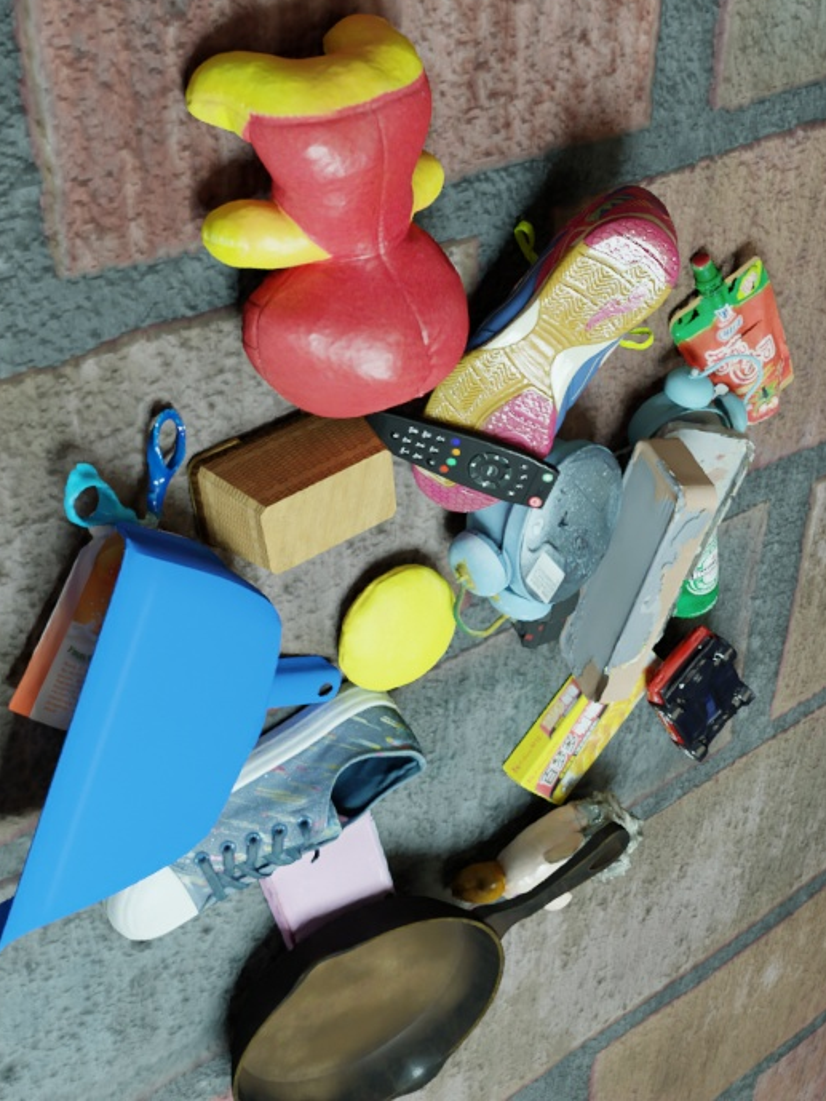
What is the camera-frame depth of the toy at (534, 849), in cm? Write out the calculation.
Edges: (454, 876), (641, 837)
Real size across the view ~ 15.9 cm
Apparent size = sqrt((641 - 454)**2 + (876 - 837)**2) = 191 px
Focal length ~ 1470 px
Distance from the camera = focal length * real size / apparent size = 1470 * 15.9 / 191 = 122.4 cm
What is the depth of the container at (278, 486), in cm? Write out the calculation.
Edges: (199, 527), (392, 457)
Real size across the view ~ 12.0 cm
Apparent size = sqrt((392 - 199)**2 + (527 - 457)**2) = 205 px
Distance from the camera = focal length * real size / apparent size = 1470 * 12.0 / 205 = 86.0 cm
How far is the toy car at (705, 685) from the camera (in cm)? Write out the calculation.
Edges: (735, 649), (667, 732)
Real size across the view ~ 9.4 cm
Apparent size = sqrt((735 - 667)**2 + (732 - 649)**2) = 107 px
Distance from the camera = focal length * real size / apparent size = 1470 * 9.4 / 107 = 129.1 cm
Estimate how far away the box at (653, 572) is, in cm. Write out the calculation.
Edges: (715, 425), (586, 695)
Real size across the view ~ 22.0 cm
Apparent size = sqrt((715 - 586)**2 + (695 - 425)**2) = 299 px
Distance from the camera = focal length * real size / apparent size = 1470 * 22.0 / 299 = 108.2 cm
